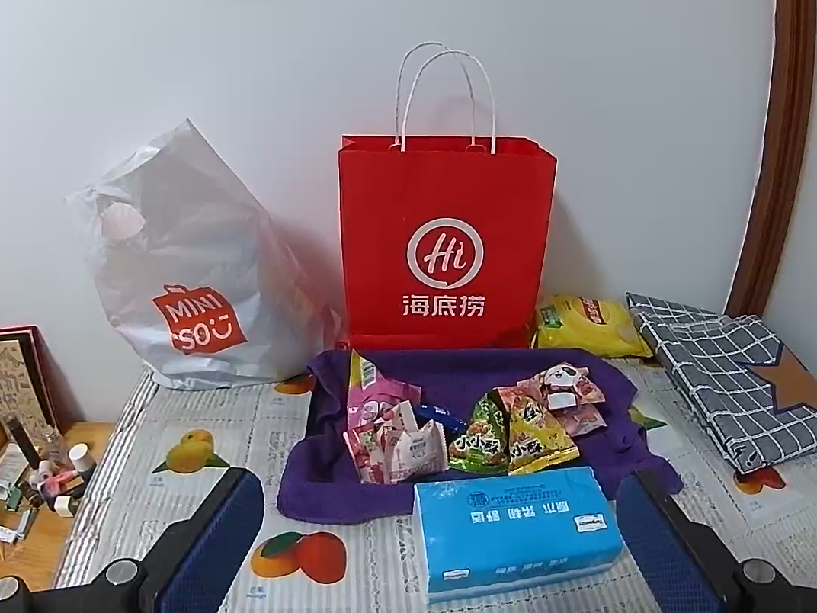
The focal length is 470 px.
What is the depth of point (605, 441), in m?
0.47
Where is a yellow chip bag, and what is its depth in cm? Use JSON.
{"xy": [568, 322], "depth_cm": 61.1}
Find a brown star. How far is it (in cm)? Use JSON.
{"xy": [792, 387], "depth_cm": 53.5}
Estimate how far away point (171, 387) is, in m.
0.52
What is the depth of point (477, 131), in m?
0.56
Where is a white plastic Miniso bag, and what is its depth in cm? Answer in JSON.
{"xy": [196, 277], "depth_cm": 42.1}
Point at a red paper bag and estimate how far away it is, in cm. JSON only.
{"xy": [446, 219], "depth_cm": 48.5}
